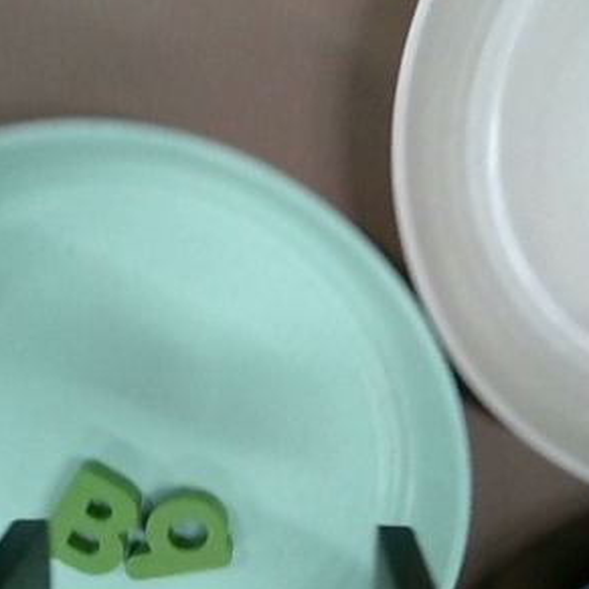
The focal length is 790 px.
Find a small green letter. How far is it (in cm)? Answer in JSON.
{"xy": [189, 539], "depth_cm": 22.9}
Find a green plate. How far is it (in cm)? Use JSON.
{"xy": [59, 294], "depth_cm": 21.9}
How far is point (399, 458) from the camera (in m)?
0.22
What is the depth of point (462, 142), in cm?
19.4
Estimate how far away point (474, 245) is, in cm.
19.9
